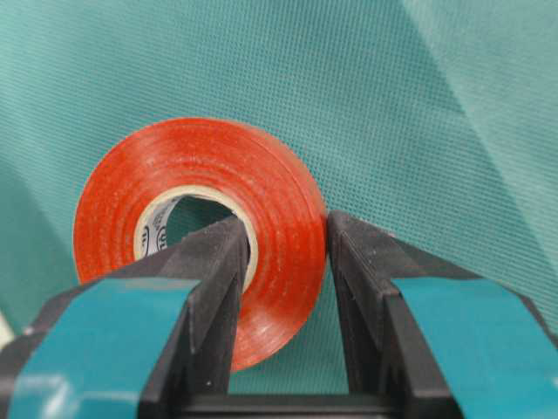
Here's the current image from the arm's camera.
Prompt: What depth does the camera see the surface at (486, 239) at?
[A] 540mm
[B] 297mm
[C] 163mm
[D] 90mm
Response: [C]

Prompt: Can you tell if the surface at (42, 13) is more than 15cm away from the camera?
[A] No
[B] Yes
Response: [B]

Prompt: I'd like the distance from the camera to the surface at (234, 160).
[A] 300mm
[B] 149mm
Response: [B]

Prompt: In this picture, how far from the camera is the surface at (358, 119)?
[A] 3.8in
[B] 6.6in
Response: [B]

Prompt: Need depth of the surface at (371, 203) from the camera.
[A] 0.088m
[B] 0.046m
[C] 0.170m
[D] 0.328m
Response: [C]

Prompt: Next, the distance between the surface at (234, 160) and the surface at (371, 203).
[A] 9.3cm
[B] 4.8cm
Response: [B]

